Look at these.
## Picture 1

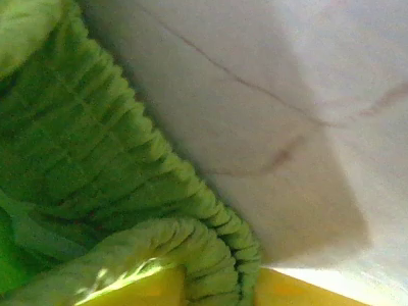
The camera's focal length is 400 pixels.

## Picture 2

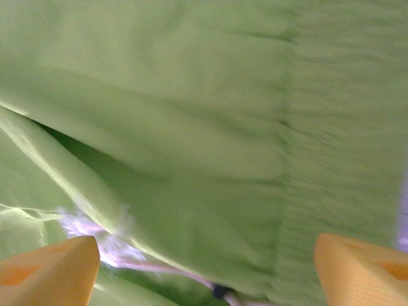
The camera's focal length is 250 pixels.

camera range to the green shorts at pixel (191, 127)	15.4 centimetres
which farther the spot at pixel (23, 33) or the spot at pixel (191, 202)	The spot at pixel (23, 33)
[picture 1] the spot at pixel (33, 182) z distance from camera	7.7 centimetres
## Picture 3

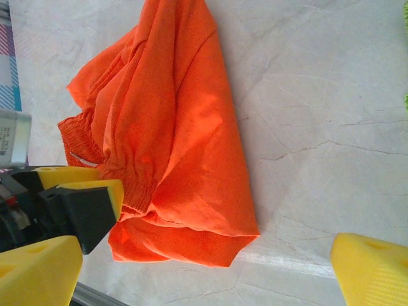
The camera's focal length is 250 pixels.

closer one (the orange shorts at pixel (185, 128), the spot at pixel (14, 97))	The orange shorts at pixel (185, 128)
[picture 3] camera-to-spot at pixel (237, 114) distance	27.3 centimetres
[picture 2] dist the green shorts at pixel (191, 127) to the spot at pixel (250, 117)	3.6 centimetres
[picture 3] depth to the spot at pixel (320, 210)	23.0 centimetres
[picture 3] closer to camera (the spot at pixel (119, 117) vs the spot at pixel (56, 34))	The spot at pixel (119, 117)
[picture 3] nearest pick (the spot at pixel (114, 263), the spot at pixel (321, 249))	The spot at pixel (321, 249)
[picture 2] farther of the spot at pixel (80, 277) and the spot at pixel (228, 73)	The spot at pixel (228, 73)
